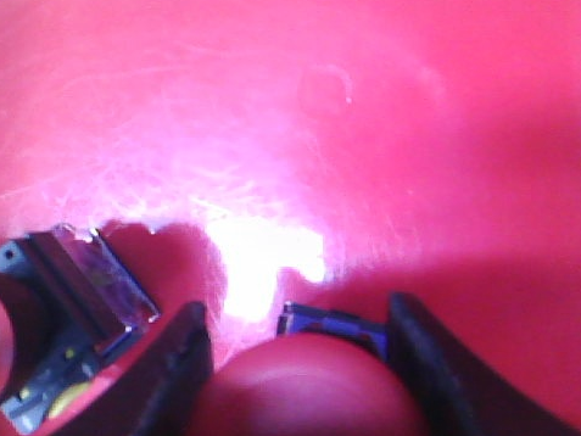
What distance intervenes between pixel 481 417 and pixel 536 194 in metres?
0.104

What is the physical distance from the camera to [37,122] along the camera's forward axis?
0.597 ft

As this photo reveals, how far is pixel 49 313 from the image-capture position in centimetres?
13.3

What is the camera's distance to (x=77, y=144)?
18.0 centimetres

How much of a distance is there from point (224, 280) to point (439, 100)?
0.080 m

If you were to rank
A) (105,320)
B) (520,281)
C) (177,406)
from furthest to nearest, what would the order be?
1. (520,281)
2. (105,320)
3. (177,406)

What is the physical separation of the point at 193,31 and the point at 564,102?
10.7 cm

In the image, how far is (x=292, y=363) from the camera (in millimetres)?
92

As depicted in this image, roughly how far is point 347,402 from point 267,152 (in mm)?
97

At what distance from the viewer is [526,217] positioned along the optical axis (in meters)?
0.164

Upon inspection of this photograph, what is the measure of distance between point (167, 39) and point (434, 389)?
13.3 centimetres

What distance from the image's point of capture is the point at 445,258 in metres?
0.167

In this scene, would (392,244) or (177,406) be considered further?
(392,244)

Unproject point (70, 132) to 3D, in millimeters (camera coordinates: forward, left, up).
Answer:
(181, 66, 26)

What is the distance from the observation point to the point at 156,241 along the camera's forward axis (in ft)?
0.583

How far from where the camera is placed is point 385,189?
6.67 inches

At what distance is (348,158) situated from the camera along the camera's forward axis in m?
0.171

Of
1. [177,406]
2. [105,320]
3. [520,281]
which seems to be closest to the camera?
[177,406]

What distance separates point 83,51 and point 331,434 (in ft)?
0.461

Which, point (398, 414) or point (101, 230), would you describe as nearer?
point (398, 414)

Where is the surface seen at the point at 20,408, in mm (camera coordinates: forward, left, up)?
(133, 58, -41)

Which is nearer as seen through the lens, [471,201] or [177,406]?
[177,406]

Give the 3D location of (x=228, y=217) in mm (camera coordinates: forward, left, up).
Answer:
(175, 18, 0)
